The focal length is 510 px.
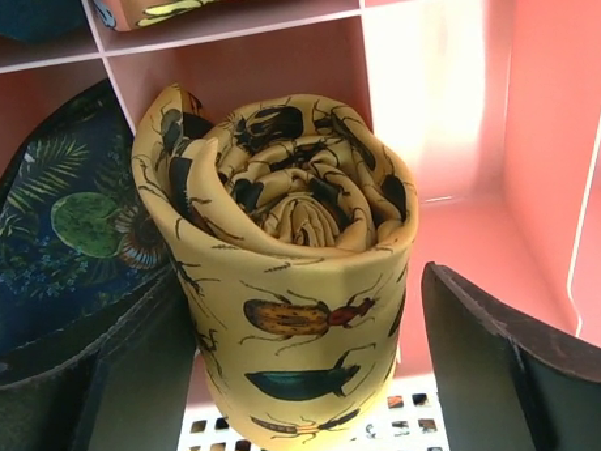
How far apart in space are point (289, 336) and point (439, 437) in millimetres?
112

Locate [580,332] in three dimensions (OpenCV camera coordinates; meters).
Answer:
(0.090, 0.034, 0.160)

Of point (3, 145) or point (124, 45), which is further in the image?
point (3, 145)

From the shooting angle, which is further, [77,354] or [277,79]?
[277,79]

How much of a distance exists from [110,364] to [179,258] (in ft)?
0.082

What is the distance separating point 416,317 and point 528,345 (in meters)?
0.096

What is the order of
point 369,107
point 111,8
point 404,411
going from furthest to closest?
point 404,411 > point 369,107 > point 111,8

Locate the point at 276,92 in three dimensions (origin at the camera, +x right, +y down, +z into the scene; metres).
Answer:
(-0.008, -0.047, 0.179)

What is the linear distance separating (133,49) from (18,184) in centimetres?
3.7

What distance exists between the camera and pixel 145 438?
0.328 ft

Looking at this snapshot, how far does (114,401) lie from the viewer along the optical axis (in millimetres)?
84

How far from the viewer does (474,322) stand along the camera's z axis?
9.7 cm

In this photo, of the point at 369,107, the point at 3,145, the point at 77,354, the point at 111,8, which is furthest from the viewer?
the point at 3,145

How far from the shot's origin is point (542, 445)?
0.226ft

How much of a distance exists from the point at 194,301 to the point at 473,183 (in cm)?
13.8

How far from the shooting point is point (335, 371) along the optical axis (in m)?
0.111

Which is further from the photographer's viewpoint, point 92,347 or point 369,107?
point 369,107

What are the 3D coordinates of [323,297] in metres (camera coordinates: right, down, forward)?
(0.004, 0.013, 0.096)

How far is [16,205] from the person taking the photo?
4.25 inches

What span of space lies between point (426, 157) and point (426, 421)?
10.1cm

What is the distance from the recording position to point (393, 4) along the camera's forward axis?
0.346ft

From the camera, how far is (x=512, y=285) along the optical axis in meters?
0.178

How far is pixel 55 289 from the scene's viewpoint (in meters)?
0.116
